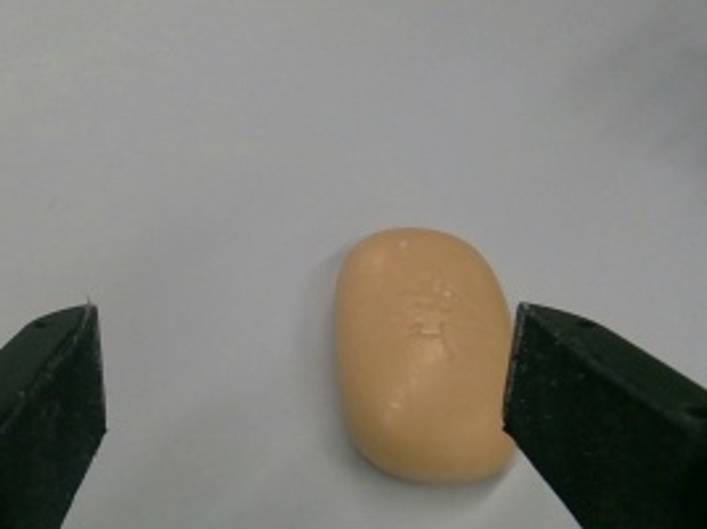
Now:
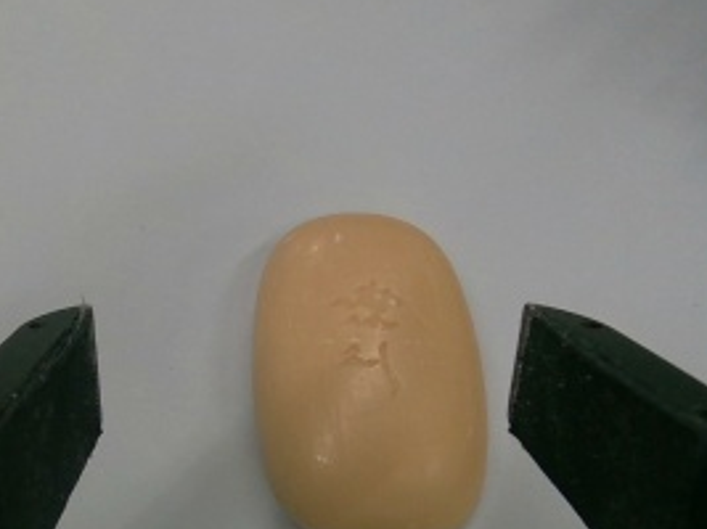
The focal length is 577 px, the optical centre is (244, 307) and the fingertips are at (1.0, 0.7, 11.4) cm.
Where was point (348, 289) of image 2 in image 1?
[412, 283]
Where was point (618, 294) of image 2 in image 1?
[628, 304]
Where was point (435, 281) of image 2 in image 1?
[480, 280]
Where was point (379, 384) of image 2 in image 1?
[439, 353]
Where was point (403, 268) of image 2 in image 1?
[455, 269]
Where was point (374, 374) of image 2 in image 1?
[434, 345]
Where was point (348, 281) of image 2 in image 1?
[411, 277]
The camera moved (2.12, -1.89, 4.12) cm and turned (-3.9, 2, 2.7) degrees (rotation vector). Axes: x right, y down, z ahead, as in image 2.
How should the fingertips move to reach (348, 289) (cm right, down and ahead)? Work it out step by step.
Same point in image 1: (412, 283)
Lens distortion: small
Corrected for the turn = (412, 283) rotated by (3.9, -2, -2.7) degrees = (389, 237)
Parallax in y = 237 - 289 = -52 px
Pixels from centre = 237 - 307 = -70 px
Depth = (focal length × move down - pixels from centre × move ahead) / parallax = (577 × (-1.89) - (-70) × 4.12) / (-52) = (-1090.53 - (-288.4)) / (-52) = -802.13 / (-52) = 15.4 cm
Right of the camera = (x - centre x) × depth / focal length = (348 - 244) × 15.4 / 577 = 2.8 cm
Down from the camera = (y - centre y) × depth / focal length = (289 - 307) × 15.4 / 577 = -0.5 cm
Offset = (right, down, depth) - fingertips = (2.8, -0.5, 15.4) - (1.0, 0.7, 11.4) = (1.8, -1.2, 4.0) cm
Between the fingers? no
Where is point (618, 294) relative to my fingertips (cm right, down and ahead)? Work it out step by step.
Same point in image 1: (628, 304)
Lens distortion: small
Corrected for the turn = (628, 304) rotated by (3.9, -2, -2.7) degrees = (599, 248)
Parallax in y = 248 - 294 = -46 px
Pixels from centre = 248 - 307 = -59 px
Depth = (focal length × move down - pixels from centre × move ahead) / parallax = (577 × (-1.89) - (-59) × 4.12) / (-46) = (-1090.53 - (-243.08)) / (-46) = -847.45 / (-46) = 18.4 cm
Right of the camera ≈ 12.1 cm
Down from the camera ≈ -0.4 cm
Offset = (right, down, depth) - fingertips = (12.1, -0.4, 18.4) - (1.0, 0.7, 11.4) = (11.1, -1.1, 7.0) cm
Between the fingers? no
